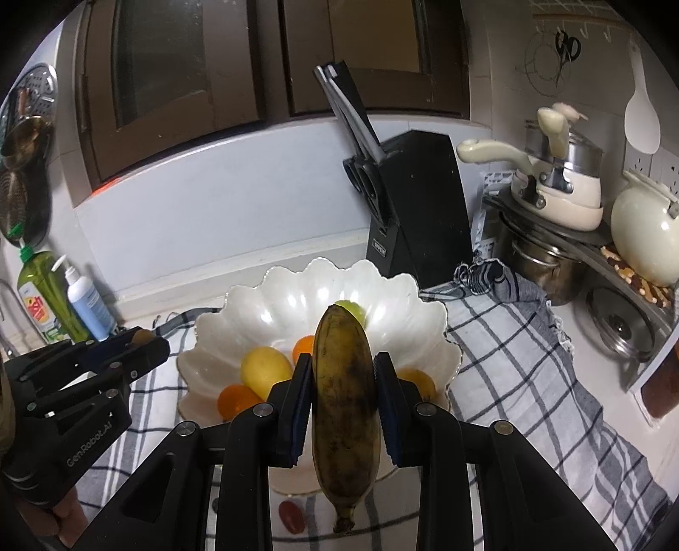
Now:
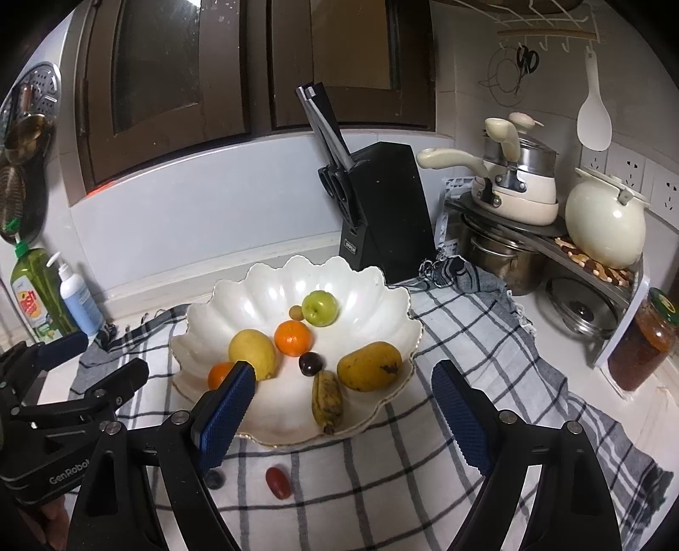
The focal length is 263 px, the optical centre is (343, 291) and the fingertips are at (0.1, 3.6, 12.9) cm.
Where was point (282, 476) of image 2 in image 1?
[296, 510]
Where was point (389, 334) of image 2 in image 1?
[422, 357]
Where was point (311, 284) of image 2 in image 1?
[335, 291]
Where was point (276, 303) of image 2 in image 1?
[296, 311]
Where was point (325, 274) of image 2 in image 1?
[351, 280]
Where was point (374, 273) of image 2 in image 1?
[407, 282]
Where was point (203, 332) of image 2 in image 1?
[214, 346]
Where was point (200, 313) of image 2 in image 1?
[211, 323]
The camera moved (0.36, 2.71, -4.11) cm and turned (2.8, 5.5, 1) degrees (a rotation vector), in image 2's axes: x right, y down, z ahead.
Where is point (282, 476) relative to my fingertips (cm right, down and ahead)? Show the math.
In image 1: (296, 510)
Lens distortion: too large to triangulate
Estimated depth ≈ 18.7 cm
Right of the camera ≈ -5.4 cm
Down from the camera ≈ 16.5 cm
From the fingertips = (right, down, depth) − fingertips = (-5.4, 16.5, 18.7) − (0.1, 3.6, 12.9) = (-5.5, 12.9, 5.8) cm
Would the fingertips close on that exact spot? no
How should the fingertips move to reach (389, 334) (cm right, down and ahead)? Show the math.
In image 1: (422, 357)
Lens distortion: small
Without the rotation = (422, 357) rotated by (-2.8, -5.5, -1) degrees = (397, 368)
Disparity in y = 368 − 334 = 34 px
Pixels from centre = 368 − 291 = 77 px
Depth = (focal length × move down − pixels from centre × move ahead) / disparity = (263 × 2.71 − 77 × (-4.11)) / 34 = (712.73 − (-316.47)) / 34 = 1029.2 / 34 = 30.3 cm
Right of the camera ≈ 5.5 cm
Down from the camera ≈ 5.1 cm
From the fingertips = (right, down, depth) − fingertips = (5.5, 5.1, 30.3) − (0.1, 3.6, 12.9) = (5.4, 1.5, 17.4) cm
Would the fingertips close on that exact spot? no
